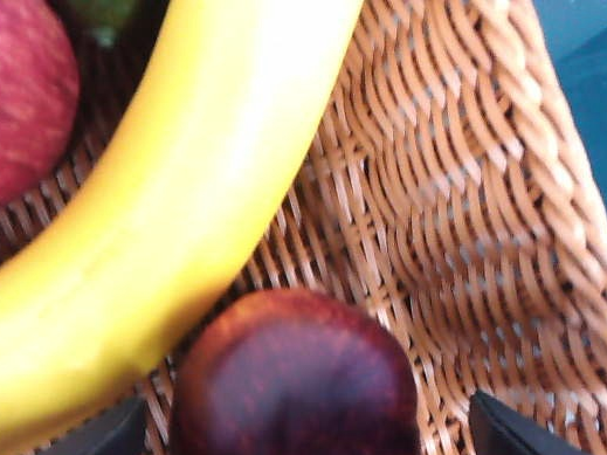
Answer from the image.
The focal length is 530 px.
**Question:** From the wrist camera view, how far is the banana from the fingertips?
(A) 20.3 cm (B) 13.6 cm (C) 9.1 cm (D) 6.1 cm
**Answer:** D

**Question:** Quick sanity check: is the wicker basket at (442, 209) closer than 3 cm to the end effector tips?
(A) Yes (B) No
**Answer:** B

